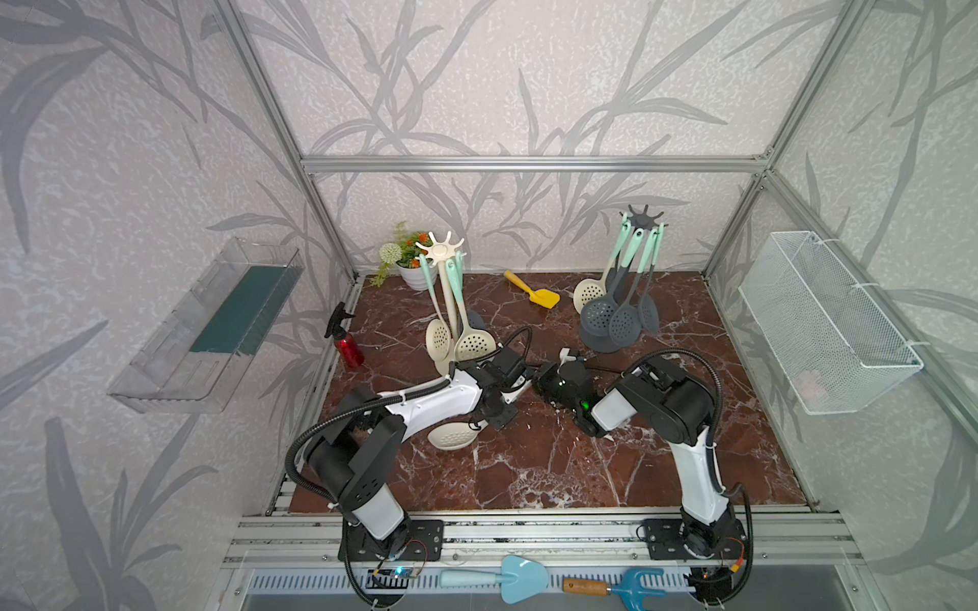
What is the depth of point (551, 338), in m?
1.07
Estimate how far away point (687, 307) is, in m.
1.15
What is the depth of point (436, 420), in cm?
56.3
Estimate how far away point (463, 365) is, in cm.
65.5
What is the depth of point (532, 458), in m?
0.86
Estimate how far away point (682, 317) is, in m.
1.12
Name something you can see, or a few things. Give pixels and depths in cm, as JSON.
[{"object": "dark grey utensil rack stand", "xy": [645, 220], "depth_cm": 77.2}]
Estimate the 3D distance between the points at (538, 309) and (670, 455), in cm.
51.6
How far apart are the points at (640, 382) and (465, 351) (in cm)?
42.5
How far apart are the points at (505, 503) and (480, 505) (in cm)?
5.3
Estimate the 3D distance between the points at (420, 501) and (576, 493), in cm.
33.4
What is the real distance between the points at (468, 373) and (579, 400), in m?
0.28
